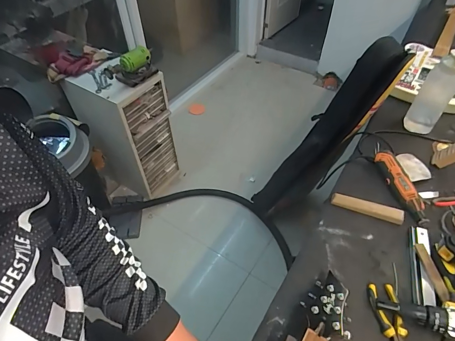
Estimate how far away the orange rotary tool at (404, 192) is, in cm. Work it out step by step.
Opposite edges: (377, 151), (424, 223)
Real size across the line of sight ≈ 24.2 cm
Size in pixels = sqrt((424 - 377)^2 + (223 - 151)^2) = 86 px
Focal length ≈ 310 px
Depth = focal length * real size / size in pixels = 310 * 24.2 / 86 = 87.2 cm
